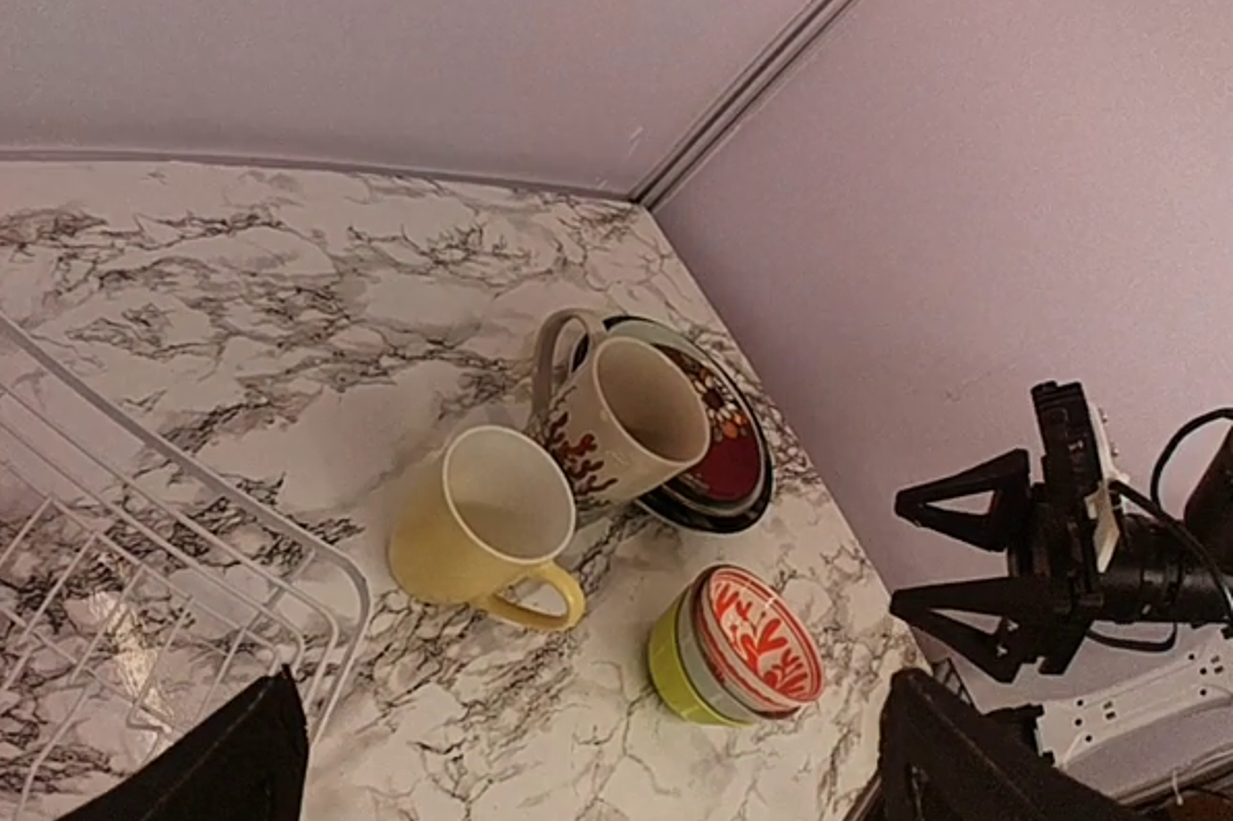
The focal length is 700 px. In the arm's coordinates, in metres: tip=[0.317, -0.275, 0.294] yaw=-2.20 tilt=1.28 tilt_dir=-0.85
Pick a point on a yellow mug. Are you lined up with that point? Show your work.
Yellow mug: at (476, 489)
Where the gripper would land if lowered straight down: (232, 811)
Gap right in the picture ~ 0.089 m
Gap up in the picture ~ 0.203 m
Picture right, in the arm's axes = (cos(yaw), sin(yaw)) = (cos(-2.20), sin(-2.20)) = (-0.589, -0.808)
Picture up, in the arm's axes = (-sin(yaw), cos(yaw)) = (0.808, -0.589)
Move = gap right * picture right + gap up * picture up = 0.089 * (-0.589, -0.808) + 0.203 * (0.808, -0.589) = (0.112, -0.191) m
Goal = tip + move = (0.317, -0.275) + (0.112, -0.191) = (0.429, -0.466) m
Distance to move = sqrt(0.112**2 + (-0.191)**2) = 0.221 m
Lined up (within 0.02 m)? 0.221 >= 0.02, so no
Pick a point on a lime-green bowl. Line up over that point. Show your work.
Lime-green bowl: at (669, 677)
Where the gripper would land if lowered straight down: (232, 811)
Gap right in the picture ~ 0.257 m
Gap up in the picture ~ 0.128 m
Picture right, in the arm's axes = (cos(yaw), sin(yaw)) = (cos(-2.20), sin(-2.20)) = (-0.589, -0.808)
Picture up, in the arm's axes = (-sin(yaw), cos(yaw)) = (0.808, -0.589)
Move = gap right * picture right + gap up * picture up = 0.257 * (-0.589, -0.808) + 0.128 * (0.808, -0.589) = (-0.048, -0.283) m
Goal = tip + move = (0.317, -0.275) + (-0.048, -0.283) = (0.269, -0.558) m
Distance to move = sqrt((-0.048)**2 + (-0.283)**2) = 0.287 m
Lined up to begin with (within 0.02 m)? 0.287 >= 0.02, so no
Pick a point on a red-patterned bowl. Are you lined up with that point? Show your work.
Red-patterned bowl: at (766, 633)
Where the gripper would land if lowered straight down: (232, 811)
Gap right in the picture ~ 0.334 m
Gap up in the picture ~ 0.165 m
Picture right, in the arm's axes = (cos(yaw), sin(yaw)) = (cos(-2.20), sin(-2.20)) = (-0.589, -0.808)
Picture up, in the arm's axes = (-sin(yaw), cos(yaw)) = (0.808, -0.589)
Move = gap right * picture right + gap up * picture up = 0.334 * (-0.589, -0.808) + 0.165 * (0.808, -0.589) = (-0.063, -0.367) m
Goal = tip + move = (0.317, -0.275) + (-0.063, -0.367) = (0.254, -0.642) m
Distance to move = sqrt((-0.063)**2 + (-0.367)**2) = 0.372 m
Lined up (within 0.02 m)? 0.372 >= 0.02, so no
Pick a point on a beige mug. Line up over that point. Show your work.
Beige mug: at (615, 458)
Where the gripper would land if lowered straight down: (232, 811)
Gap right in the picture ~ 0.141 m
Gap up in the picture ~ 0.210 m
Picture right, in the arm's axes = (cos(yaw), sin(yaw)) = (cos(-2.20), sin(-2.20)) = (-0.589, -0.808)
Picture up, in the arm's axes = (-sin(yaw), cos(yaw)) = (0.808, -0.589)
Move = gap right * picture right + gap up * picture up = 0.141 * (-0.589, -0.808) + 0.210 * (0.808, -0.589) = (0.087, -0.238) m
Goal = tip + move = (0.317, -0.275) + (0.087, -0.238) = (0.404, -0.513) m
Distance to move = sqrt(0.087**2 + (-0.238)**2) = 0.253 m
Lined up to begin with (within 0.02 m)? 0.253 >= 0.02, so no
